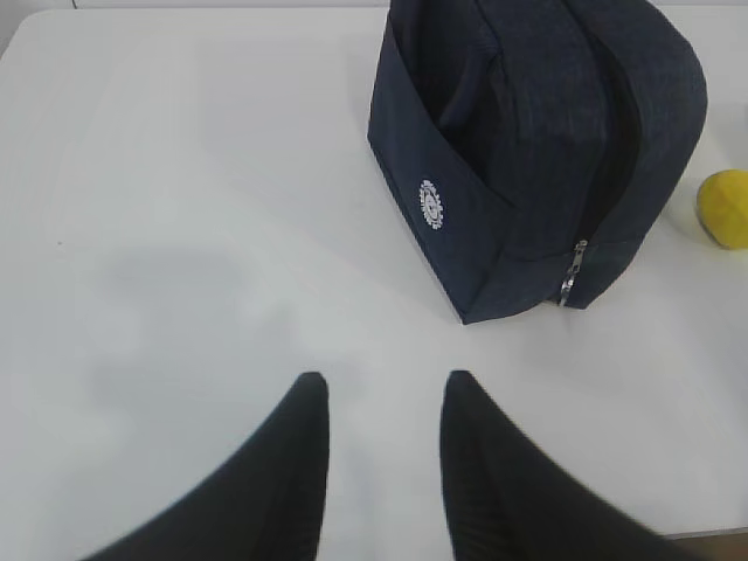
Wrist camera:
Q: After a horizontal flip (left swapped with right), which half of the image would the part of the zipped lunch bag at (526, 140) be in, right or left?
Options: left | right
A: left
Q: Which edge of the lemon at (725, 209), right or left as the camera sees it, should a person grab to hold it at the end nearest the gripper?
Options: right | left
A: left
